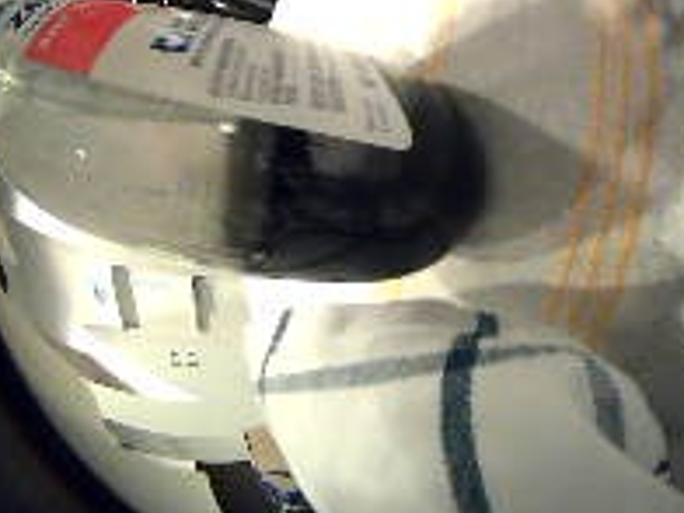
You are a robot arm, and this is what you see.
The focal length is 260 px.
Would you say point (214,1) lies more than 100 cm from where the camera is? Yes.
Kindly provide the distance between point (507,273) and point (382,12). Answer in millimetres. 153 mm or so.
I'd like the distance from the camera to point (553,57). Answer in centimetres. About 3.9 cm from the camera.
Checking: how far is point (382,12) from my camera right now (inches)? Depth: 4.3 in.
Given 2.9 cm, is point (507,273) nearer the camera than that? No.
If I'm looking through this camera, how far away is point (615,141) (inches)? It's roughly 1.3 in from the lens.
